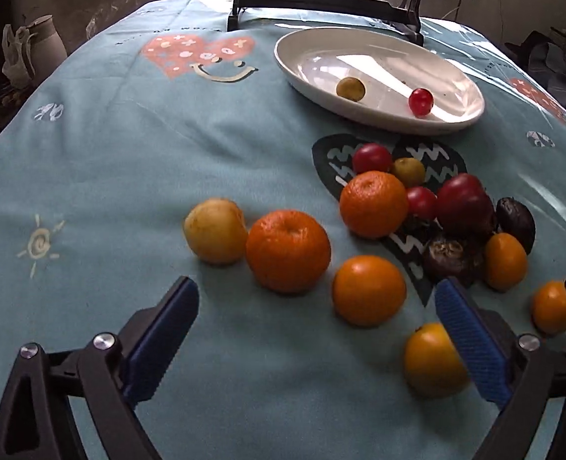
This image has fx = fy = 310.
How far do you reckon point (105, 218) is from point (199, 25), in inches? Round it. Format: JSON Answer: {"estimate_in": 16}
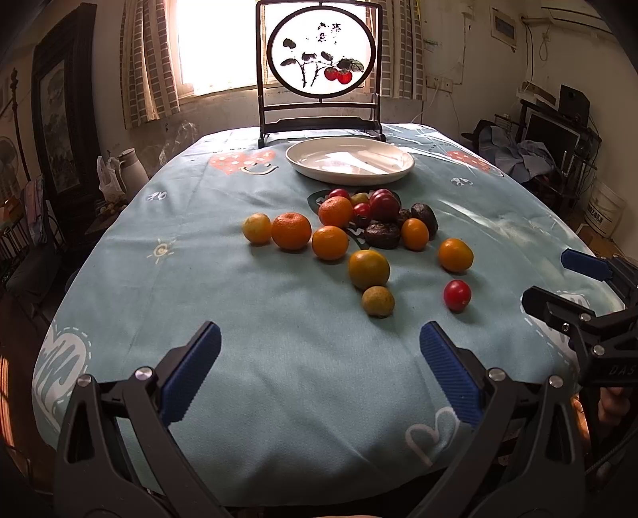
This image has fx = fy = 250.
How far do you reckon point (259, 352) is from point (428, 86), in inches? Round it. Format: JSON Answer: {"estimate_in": 61}
